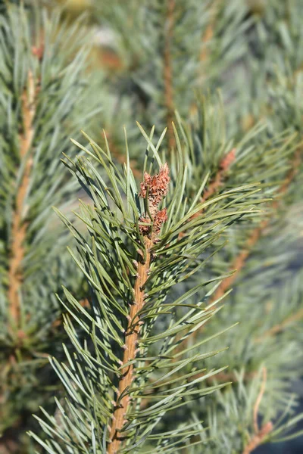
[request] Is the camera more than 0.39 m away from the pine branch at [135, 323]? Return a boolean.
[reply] false
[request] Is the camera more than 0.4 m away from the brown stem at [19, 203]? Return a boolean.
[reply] false
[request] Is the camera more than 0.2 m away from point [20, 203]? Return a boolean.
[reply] true
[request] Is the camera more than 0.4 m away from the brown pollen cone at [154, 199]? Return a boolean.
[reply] false
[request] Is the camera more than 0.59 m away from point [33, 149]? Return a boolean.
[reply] false
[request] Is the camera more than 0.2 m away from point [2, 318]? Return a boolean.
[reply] true
